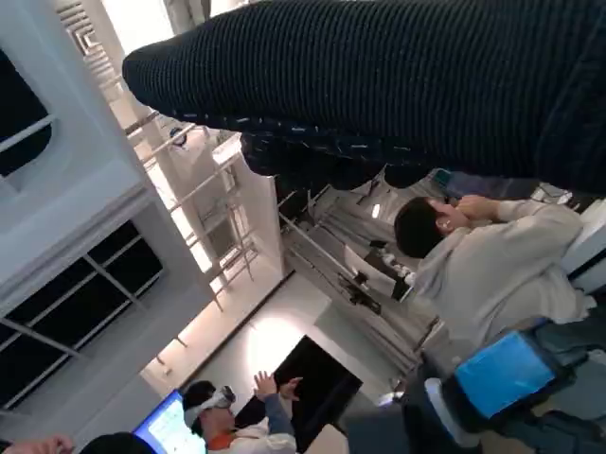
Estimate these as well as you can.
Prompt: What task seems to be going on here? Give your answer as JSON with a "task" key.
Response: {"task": "someone wearing a headset is raising their hands, perhaps using a virtual reality system or controlling a robot; the exact task isn't clear"}

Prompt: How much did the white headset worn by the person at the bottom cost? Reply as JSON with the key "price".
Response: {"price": "can't tell from the photo"}

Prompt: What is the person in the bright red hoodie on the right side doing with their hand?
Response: The hoodie on the right is a pale cream or white, not bright red, and the person's hand is held up near their face.

Prompt: checking depth order, the spot at (x=398, y=84) or the point at (x=276, y=162) nearer the camera?
Response: The spot at (x=398, y=84) is closest.

Prompt: what's the real distance the spot at (x=398, y=84) to the point at (x=276, y=162)
Response: Roughly 5 centimeters.

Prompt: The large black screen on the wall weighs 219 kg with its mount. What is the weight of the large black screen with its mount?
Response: 219 kg

Prompt: Where along the depth axis is the point at (x=486, y=237), counting from the camera?
Response: Somewhere near 109 centimeters.

Prompt: How far from the camera would you say the point at (x=328, y=130) is?
Response: Close to 7 centimeters.

